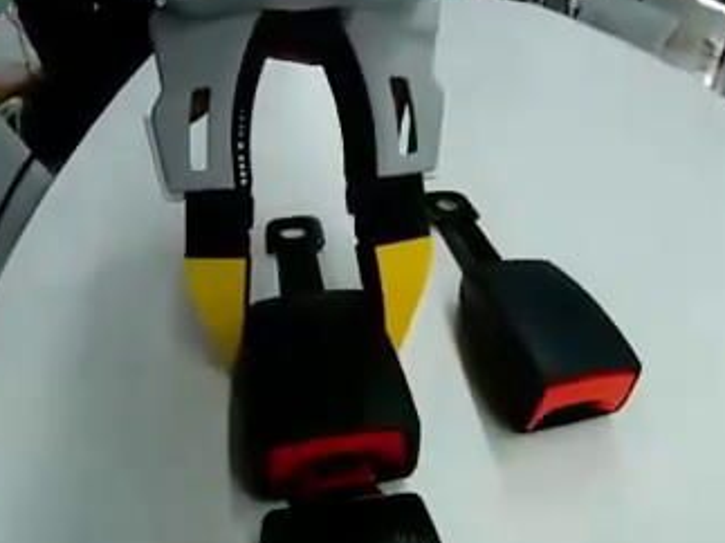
What's the depth to the point at (x=557, y=149)? Reply in plain English. The point at (x=557, y=149) has a depth from the camera of 38.3 centimetres.
Q: distance between the point at (x=528, y=182) and the point at (x=77, y=301)? Reply in plain English. As the crow flies, the point at (x=528, y=182) to the point at (x=77, y=301) is 29.9 centimetres.
between the point at (x=535, y=445) and the point at (x=553, y=286) which is further from camera
Reply in plain English. Of the point at (x=535, y=445) and the point at (x=553, y=286), the one farther from the camera is the point at (x=553, y=286).
What's the spatial distance between the point at (x=535, y=445) and the point at (x=553, y=286)? Reply in plain English. A string stretched from the point at (x=535, y=445) to the point at (x=553, y=286) would measure 6.8 centimetres.
Which has more distance from the camera: the point at (x=84, y=259) or the point at (x=569, y=369)? Reply in plain English. Measured from the camera, the farther of the point at (x=569, y=369) and the point at (x=84, y=259) is the point at (x=84, y=259).
Estimate the camera's range to the point at (x=528, y=182). Reply in plain English. The camera depth at the point at (x=528, y=182) is 32.8 centimetres.
What distance is the point at (x=77, y=301) from the camera at? Reply in plain English. The point at (x=77, y=301) sits 21.9 centimetres from the camera.
